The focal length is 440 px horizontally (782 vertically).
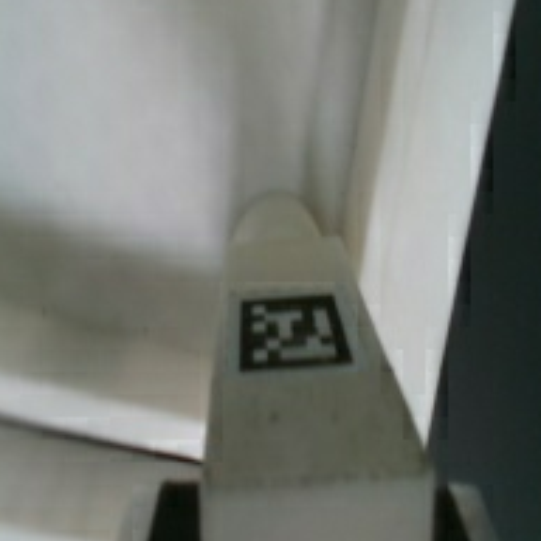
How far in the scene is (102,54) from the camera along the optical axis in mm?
133

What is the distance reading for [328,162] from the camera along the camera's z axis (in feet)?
0.474

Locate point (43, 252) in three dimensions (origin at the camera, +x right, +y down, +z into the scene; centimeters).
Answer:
(-7.1, -0.3, 14.0)

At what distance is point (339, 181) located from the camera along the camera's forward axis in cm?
14.6

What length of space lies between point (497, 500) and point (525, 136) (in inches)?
3.09

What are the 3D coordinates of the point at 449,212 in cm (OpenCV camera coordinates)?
(4.9, -0.9, 12.3)

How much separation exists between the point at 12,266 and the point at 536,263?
175mm

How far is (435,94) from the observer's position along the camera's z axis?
0.385 ft

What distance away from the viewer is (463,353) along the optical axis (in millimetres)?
161

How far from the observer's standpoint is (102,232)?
0.461 feet

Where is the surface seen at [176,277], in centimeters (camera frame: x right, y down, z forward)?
(-3.1, 0.1, 14.4)

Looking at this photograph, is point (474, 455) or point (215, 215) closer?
point (215, 215)

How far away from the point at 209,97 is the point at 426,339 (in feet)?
0.251

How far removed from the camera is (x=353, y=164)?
14.5 centimetres

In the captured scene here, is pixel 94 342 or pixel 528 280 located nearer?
pixel 94 342

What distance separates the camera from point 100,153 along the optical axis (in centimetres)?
13.7

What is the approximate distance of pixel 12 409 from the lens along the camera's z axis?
0.116 metres

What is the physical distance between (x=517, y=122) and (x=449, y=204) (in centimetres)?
4.5

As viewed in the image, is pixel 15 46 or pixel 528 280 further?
pixel 528 280

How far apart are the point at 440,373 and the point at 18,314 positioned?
142 millimetres
